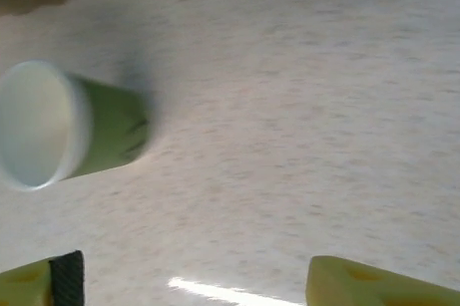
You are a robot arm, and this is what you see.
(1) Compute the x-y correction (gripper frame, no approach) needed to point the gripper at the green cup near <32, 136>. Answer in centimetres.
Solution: 12 centimetres to the left and 6 centimetres down.
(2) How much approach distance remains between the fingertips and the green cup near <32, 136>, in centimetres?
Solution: 19 centimetres.
